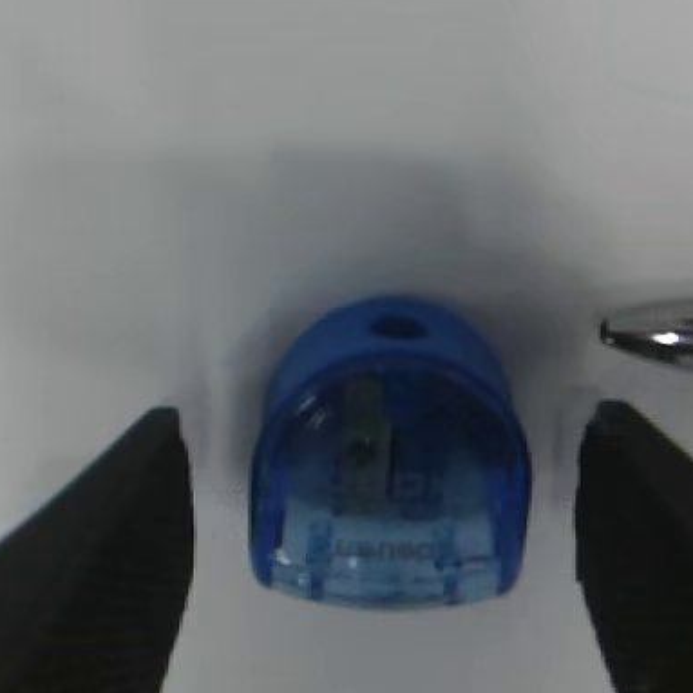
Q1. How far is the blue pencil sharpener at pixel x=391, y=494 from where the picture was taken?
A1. 11.4 cm

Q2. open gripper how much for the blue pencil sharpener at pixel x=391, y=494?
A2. 3.5 cm

